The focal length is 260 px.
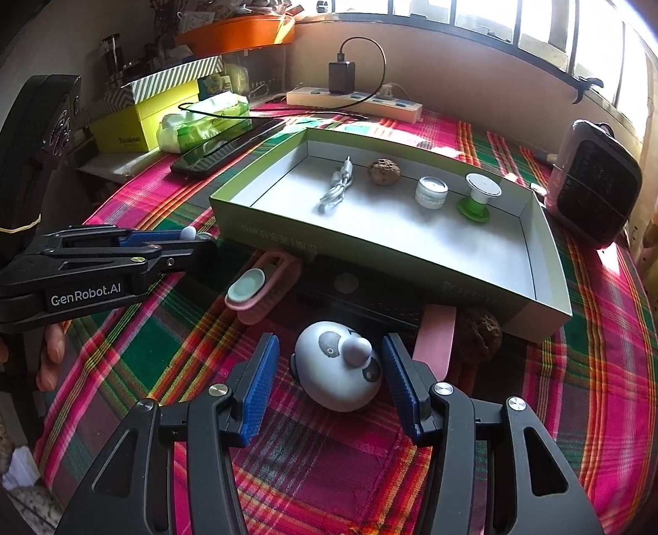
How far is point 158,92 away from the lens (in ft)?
0.872

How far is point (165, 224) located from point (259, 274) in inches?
5.30

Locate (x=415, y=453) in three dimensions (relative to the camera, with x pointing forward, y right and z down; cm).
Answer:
(9.4, 4.1, 8.7)

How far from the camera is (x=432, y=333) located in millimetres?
112

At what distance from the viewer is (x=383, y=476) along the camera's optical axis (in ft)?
0.286

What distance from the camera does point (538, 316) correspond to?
0.357 feet

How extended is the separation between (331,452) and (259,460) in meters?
0.034

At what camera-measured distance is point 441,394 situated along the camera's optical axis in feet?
0.231

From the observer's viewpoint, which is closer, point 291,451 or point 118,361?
point 291,451

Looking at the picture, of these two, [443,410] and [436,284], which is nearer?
[443,410]

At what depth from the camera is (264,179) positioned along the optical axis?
0.206m

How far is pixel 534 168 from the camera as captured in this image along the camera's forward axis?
316 millimetres

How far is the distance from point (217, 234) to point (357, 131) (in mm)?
245

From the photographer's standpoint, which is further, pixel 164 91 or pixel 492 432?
pixel 164 91

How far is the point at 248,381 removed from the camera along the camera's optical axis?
0.260ft

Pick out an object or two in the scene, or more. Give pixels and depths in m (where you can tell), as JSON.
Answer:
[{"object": "open box", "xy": [536, 261], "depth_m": 0.158}, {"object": "brown wrinkled nut", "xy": [479, 334], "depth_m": 0.105}, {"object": "coiled white cable", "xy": [335, 187]}, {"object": "white panda-faced gadget", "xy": [338, 371], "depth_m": 0.099}, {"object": "power strip", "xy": [389, 109], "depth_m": 0.365}, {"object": "black charger", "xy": [342, 76], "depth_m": 0.374}]

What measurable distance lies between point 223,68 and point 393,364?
618mm

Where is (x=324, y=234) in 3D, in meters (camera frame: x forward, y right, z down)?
(0.135, -0.002, -0.018)
